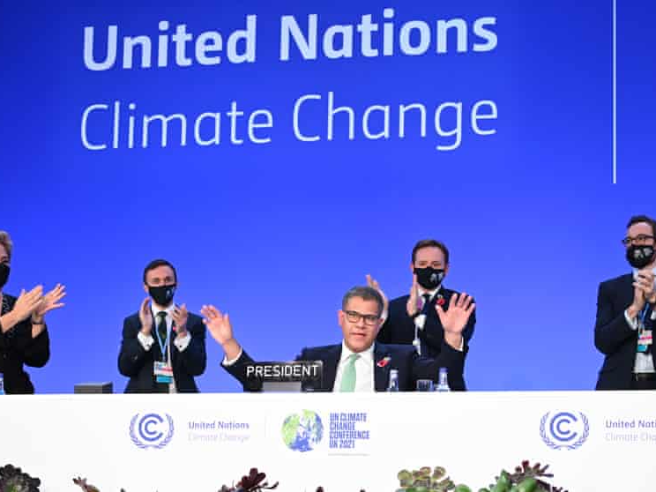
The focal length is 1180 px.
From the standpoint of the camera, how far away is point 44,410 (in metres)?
3.53

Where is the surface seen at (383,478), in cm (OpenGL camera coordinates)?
(15, -63, -318)

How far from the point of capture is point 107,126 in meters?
6.47

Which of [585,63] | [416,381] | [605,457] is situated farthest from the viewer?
[585,63]

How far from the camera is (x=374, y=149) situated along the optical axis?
6.06m

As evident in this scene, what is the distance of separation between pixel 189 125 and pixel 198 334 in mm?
1352

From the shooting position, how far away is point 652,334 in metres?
4.93

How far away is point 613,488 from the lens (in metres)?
3.02

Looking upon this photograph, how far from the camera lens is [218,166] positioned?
6290 millimetres

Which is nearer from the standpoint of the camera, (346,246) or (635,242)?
(635,242)

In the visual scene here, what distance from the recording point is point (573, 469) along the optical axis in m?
3.07

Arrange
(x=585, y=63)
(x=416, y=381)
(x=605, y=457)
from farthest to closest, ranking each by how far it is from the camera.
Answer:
1. (x=585, y=63)
2. (x=416, y=381)
3. (x=605, y=457)

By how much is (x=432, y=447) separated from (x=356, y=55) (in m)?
3.33

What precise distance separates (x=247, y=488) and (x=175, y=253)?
12.5ft

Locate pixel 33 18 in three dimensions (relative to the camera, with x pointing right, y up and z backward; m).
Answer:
(-1.66, 1.28, -6.69)

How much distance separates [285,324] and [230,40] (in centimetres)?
155

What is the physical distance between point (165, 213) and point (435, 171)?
1499mm

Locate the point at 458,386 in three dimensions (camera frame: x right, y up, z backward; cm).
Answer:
(53, -57, -472)

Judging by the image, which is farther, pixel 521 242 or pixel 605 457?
pixel 521 242

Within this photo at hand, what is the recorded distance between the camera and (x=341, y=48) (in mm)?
6145

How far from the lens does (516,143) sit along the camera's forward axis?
5.87m

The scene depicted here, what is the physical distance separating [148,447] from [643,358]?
2.42 m
